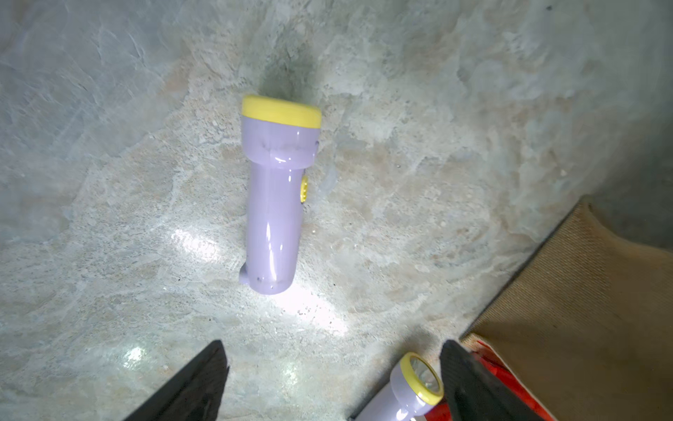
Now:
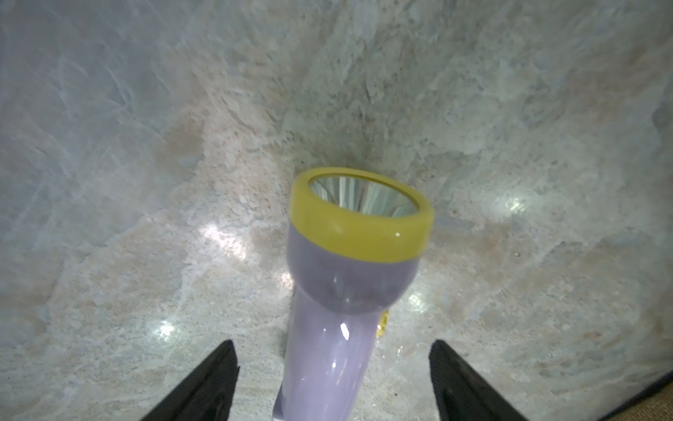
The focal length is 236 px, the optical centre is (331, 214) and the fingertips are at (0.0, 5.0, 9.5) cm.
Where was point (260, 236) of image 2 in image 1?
[227, 150]
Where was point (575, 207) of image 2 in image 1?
[427, 132]
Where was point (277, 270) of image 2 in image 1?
[240, 176]
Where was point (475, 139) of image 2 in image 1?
[357, 85]
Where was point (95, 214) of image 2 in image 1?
[114, 132]
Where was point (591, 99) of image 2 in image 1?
[420, 62]
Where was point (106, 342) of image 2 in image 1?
[113, 238]
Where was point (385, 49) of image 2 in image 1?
[296, 29]
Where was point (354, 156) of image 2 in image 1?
[284, 95]
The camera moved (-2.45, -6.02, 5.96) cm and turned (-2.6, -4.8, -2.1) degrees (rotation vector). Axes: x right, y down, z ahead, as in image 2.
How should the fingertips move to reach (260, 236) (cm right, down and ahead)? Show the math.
Same point in image 1: (227, 150)
Lens distortion: small, but non-square pixels can throw off triangulation
Depth ≈ 10.6 cm
Right of the camera = (x - centre x) × depth / focal length = (260 - 331) × 10.6 / 236 = -3.2 cm
Down from the camera = (y - centre y) × depth / focal length = (236 - 214) × 10.6 / 236 = 1.0 cm
Offset = (right, down, depth) - fingertips = (-3.2, 1.0, 10.6) - (0.0, 5.0, 9.5) = (-3.2, -4.0, 1.1) cm
Between the fingers? no
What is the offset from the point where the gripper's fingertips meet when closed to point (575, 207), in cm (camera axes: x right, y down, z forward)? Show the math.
Same point in image 1: (427, 132)
Lens distortion: small
Without the rotation = (427, 132) rotated by (2.6, 4.8, 2.1) degrees = (456, 120)
Shift in x = 456 - 575 = -119 px
Pixels from centre = 456 - 331 = 125 px
Depth = (focal length × move right - pixels from centre × move ahead) / shift = (236 × (-2.45) - 125 × 5.96) / (-119) = (-578.2 - 745) / (-119) = -1323.2 / (-119) = 11.1 cm
Right of the camera = (x - centre x) × depth / focal length = (575 - 331) × 11.1 / 236 = 11.5 cm
Down from the camera = (y - centre y) × depth / focal length = (207 - 214) × 11.1 / 236 = -0.3 cm
Offset = (right, down, depth) - fingertips = (11.5, -0.3, 11.1) - (0.0, 5.0, 9.5) = (11.5, -5.3, 1.6) cm
Between the fingers? no
